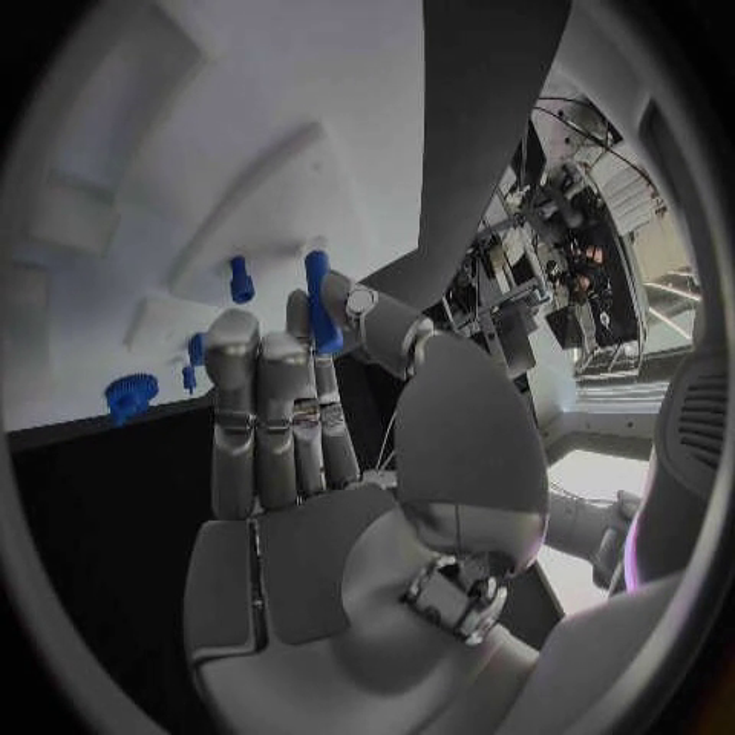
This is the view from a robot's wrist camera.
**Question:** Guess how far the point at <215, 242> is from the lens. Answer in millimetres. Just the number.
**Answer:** 80

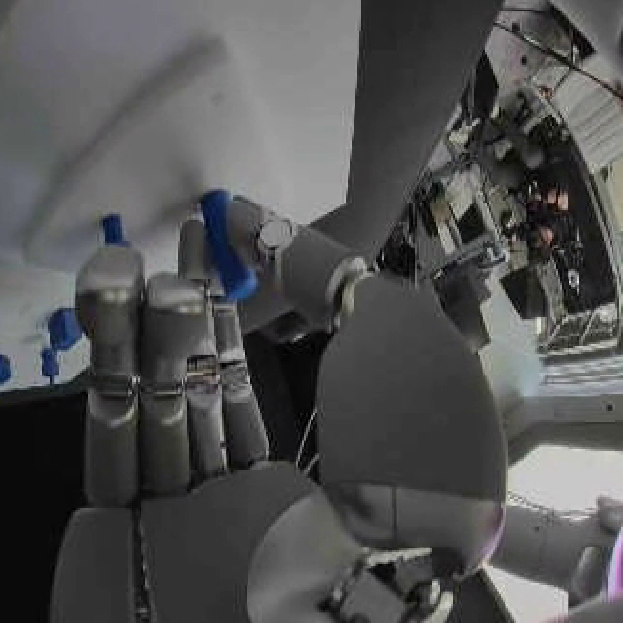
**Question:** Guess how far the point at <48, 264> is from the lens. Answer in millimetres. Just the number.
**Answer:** 78

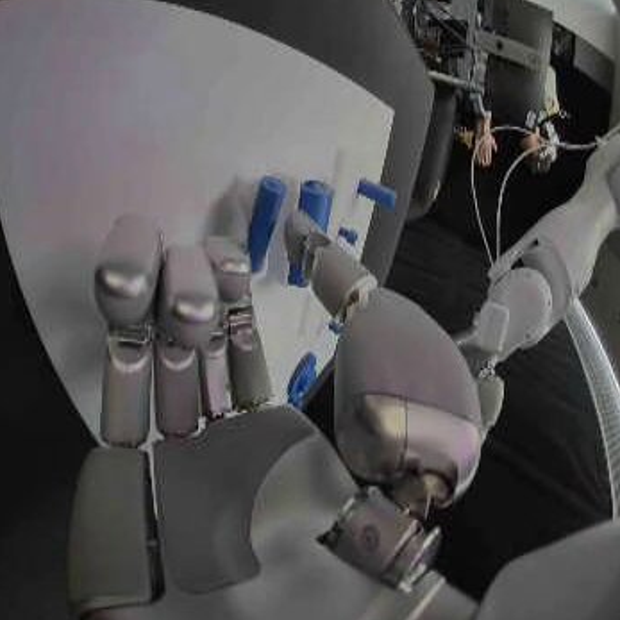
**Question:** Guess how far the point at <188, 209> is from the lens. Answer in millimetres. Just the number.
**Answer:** 98

